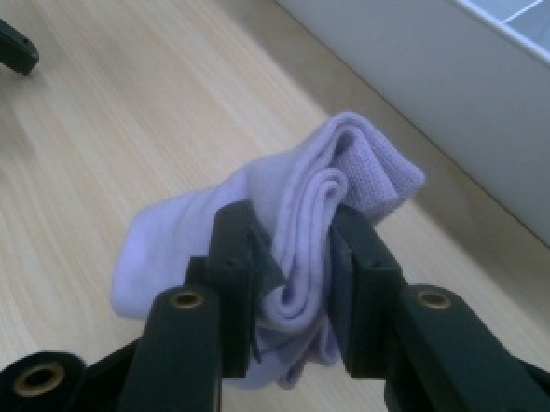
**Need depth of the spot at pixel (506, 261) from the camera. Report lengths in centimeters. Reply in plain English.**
The spot at pixel (506, 261) is at a depth of 18.8 centimeters.

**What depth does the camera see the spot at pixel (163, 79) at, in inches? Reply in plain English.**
The spot at pixel (163, 79) appears at a camera distance of 9.5 inches.

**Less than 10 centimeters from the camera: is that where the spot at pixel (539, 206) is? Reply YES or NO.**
NO.

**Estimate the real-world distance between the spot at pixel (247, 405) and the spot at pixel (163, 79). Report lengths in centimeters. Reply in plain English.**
The spot at pixel (247, 405) and the spot at pixel (163, 79) are 18.4 centimeters apart.

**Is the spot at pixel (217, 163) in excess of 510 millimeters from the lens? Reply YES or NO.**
NO.

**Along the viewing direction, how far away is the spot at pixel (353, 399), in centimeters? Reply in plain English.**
From the viewpoint of this photo, the spot at pixel (353, 399) is 16.5 centimeters away.

